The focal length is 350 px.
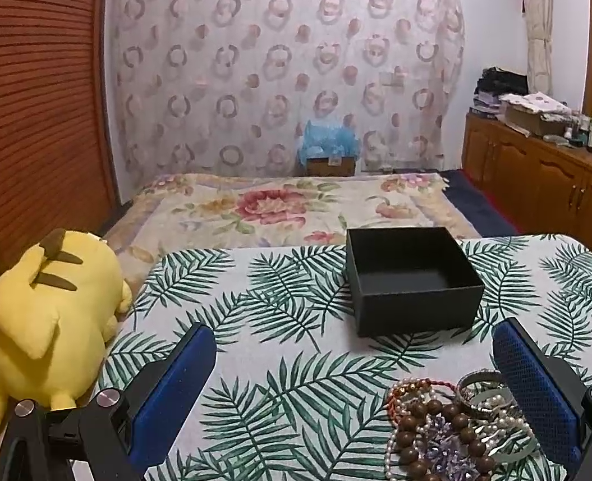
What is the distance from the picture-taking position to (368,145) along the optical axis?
2.173 m

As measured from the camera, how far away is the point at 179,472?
21.1cm

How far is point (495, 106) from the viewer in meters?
1.813

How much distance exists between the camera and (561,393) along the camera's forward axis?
0.060m

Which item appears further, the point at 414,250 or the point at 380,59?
the point at 380,59

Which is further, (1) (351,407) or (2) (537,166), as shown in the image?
(2) (537,166)

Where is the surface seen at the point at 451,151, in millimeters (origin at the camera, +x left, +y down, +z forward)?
(-1089, -636, 2214)

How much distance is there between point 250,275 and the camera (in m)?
0.435

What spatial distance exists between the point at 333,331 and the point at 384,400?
96 mm

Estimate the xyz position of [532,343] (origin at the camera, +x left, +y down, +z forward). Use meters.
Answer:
(-0.067, 0.032, 0.080)

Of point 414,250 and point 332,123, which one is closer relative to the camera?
point 414,250

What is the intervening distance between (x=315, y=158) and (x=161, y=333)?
1798mm

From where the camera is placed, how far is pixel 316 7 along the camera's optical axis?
5.777ft

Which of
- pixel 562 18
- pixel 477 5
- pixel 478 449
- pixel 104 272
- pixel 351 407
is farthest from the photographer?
pixel 477 5

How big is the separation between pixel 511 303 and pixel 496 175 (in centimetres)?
182.1

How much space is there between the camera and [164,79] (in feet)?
6.243

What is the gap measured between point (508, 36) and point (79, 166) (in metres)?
2.628

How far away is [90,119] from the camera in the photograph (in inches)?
40.99

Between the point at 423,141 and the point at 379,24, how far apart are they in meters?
0.845

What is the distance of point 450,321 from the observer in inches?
12.68

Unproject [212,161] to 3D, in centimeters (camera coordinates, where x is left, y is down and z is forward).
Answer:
(55.9, -50.3, 218.4)

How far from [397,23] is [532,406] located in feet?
7.522

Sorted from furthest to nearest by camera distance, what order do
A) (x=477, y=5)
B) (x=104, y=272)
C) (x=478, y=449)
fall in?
(x=477, y=5)
(x=104, y=272)
(x=478, y=449)
